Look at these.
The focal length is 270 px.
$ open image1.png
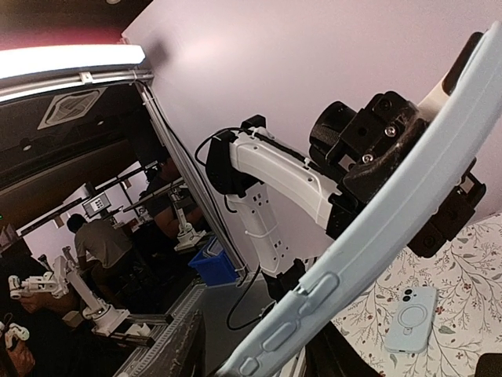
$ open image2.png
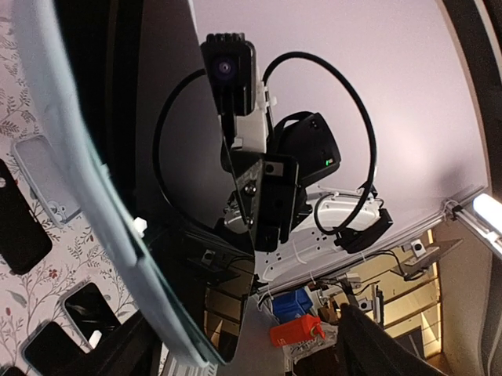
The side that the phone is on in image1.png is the right.
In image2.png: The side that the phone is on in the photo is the left.
